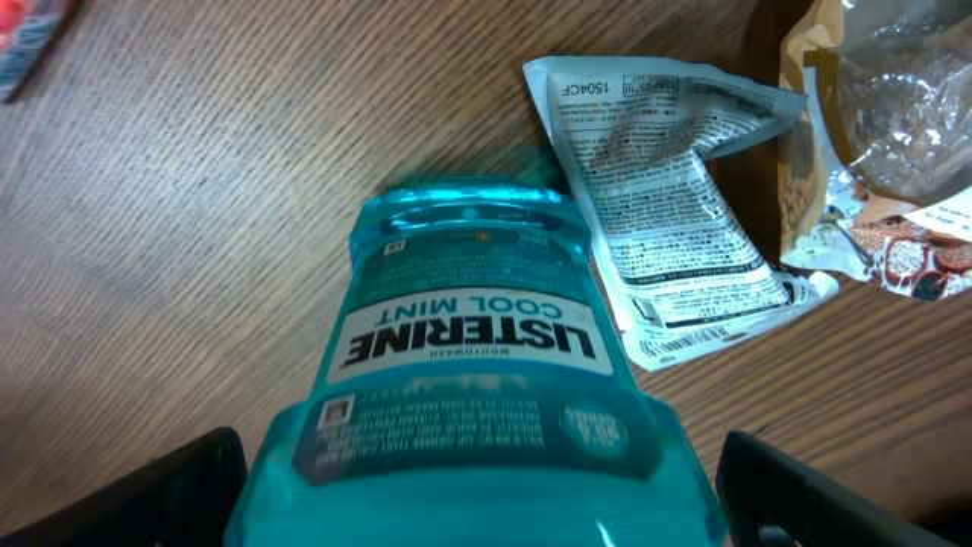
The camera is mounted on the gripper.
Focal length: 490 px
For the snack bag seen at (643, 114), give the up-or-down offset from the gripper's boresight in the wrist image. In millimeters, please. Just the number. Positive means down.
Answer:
-53
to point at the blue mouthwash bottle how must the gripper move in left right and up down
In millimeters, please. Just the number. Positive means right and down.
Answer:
0, -17
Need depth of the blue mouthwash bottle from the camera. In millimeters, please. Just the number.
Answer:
75
